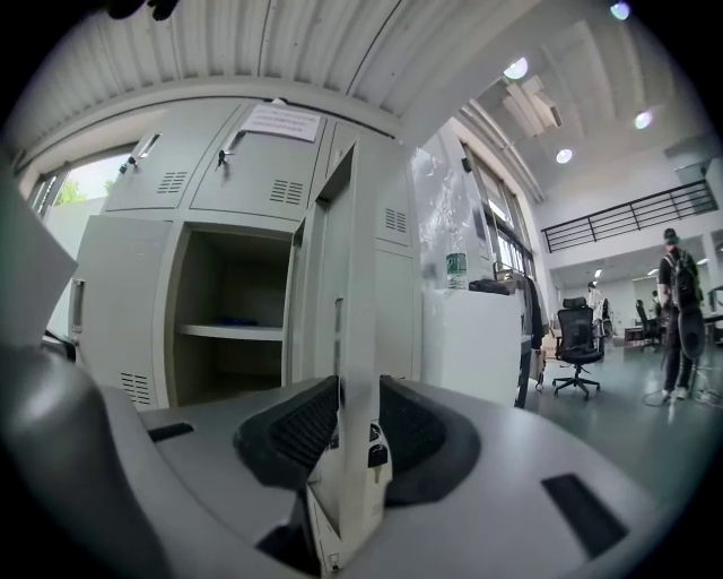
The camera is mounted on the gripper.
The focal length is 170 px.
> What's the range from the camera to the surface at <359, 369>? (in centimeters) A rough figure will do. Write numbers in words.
Eleven centimetres
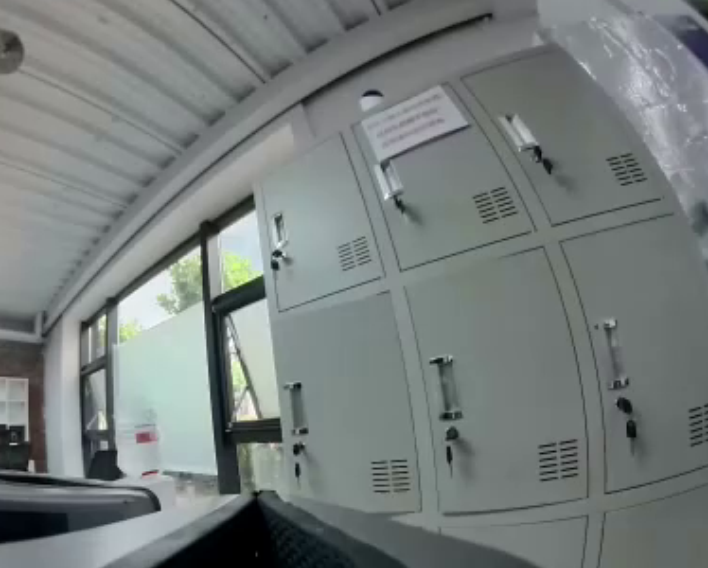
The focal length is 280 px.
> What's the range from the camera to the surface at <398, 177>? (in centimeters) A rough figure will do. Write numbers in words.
Sixty-five centimetres
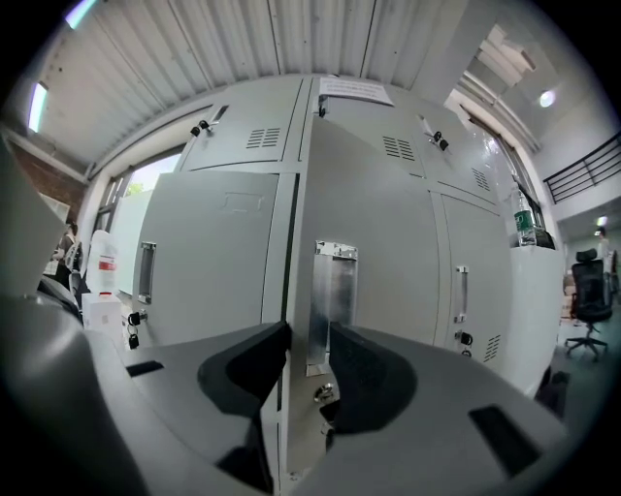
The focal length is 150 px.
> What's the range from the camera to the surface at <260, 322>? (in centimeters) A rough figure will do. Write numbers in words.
Twenty centimetres
